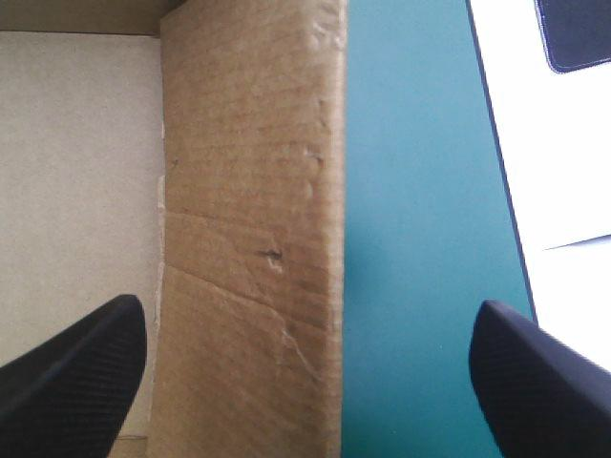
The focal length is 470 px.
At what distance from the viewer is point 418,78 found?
219 millimetres

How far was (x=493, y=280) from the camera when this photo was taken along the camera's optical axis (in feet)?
0.727

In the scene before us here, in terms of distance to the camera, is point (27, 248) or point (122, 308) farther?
point (27, 248)

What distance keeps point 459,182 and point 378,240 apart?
0.047 m

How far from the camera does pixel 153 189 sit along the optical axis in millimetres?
216

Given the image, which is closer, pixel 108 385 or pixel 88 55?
pixel 108 385

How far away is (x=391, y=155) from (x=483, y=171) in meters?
0.044

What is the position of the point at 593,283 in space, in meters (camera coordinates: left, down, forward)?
(-0.143, 0.038, 0.236)

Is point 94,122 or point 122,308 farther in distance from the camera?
point 94,122

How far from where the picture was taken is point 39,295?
0.215 m

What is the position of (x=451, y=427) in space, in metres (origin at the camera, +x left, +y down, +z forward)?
(-0.068, 0.103, 0.222)

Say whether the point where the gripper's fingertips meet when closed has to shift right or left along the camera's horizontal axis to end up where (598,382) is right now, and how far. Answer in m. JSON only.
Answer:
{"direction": "right", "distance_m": 0.050}

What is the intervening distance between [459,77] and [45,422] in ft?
0.674

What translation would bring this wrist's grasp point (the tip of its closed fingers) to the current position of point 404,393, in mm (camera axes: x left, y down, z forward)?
(-45, 55, 98)

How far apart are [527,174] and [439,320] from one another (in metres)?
0.084

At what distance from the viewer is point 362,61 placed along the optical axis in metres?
0.218

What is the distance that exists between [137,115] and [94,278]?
0.251ft

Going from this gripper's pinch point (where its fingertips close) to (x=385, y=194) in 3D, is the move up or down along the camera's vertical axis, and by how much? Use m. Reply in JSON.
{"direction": "up", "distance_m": 0.038}

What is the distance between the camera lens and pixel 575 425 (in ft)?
0.261

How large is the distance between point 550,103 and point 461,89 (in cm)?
5.0

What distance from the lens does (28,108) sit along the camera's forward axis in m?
0.212

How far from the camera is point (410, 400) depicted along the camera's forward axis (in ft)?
0.723

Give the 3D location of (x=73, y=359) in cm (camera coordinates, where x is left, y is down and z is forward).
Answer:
(4.2, 2.8, 8.8)

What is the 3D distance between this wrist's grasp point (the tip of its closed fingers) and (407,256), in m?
0.109

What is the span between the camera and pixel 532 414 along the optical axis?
0.094 metres
